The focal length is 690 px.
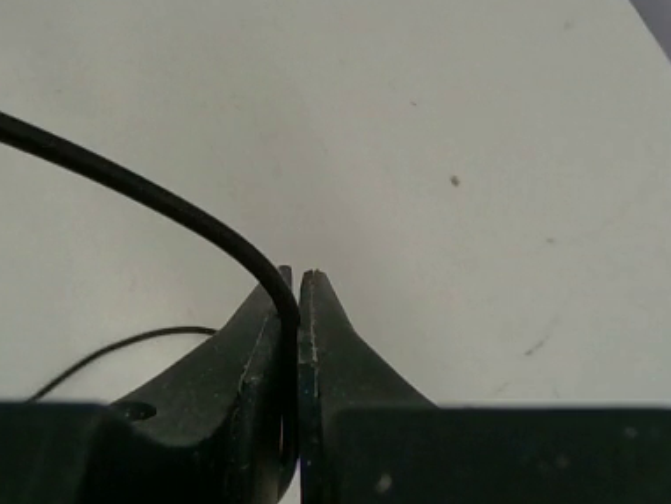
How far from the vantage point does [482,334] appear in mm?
404

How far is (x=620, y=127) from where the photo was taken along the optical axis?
47.0 centimetres

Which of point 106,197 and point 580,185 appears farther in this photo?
point 580,185

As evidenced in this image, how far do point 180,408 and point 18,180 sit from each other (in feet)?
1.04

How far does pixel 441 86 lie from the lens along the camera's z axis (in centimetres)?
43.8

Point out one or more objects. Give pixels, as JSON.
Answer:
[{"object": "cord", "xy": [27, 139]}]

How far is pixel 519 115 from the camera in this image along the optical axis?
449 mm

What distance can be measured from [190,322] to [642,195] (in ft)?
1.01

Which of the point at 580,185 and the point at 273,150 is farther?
the point at 580,185

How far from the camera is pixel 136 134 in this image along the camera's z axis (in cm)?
37.6

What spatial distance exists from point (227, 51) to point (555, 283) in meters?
0.24

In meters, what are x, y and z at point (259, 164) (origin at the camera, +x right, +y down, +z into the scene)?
(-0.044, -0.050, 0.392)

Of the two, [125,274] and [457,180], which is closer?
[125,274]

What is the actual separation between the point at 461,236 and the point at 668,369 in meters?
0.16

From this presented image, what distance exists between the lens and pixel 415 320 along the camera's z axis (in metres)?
0.40

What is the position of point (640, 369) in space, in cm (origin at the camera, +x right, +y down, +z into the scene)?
(18.7, 7.2, 42.7)

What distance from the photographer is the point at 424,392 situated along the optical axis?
1.268 feet

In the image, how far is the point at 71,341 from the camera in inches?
13.48
